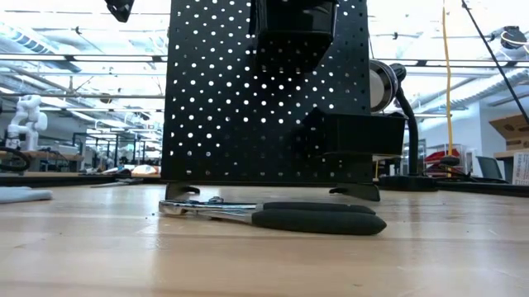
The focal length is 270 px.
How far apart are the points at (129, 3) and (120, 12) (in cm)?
3.7
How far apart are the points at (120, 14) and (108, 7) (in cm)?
1.9
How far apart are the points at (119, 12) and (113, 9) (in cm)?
1.0
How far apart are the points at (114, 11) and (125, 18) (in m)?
0.023
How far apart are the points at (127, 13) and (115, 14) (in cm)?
2.5
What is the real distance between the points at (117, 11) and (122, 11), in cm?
3.2
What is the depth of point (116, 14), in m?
0.466
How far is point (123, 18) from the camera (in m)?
0.475
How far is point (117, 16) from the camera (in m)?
0.474
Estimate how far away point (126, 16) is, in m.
0.484
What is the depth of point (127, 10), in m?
0.486
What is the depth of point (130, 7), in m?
0.486
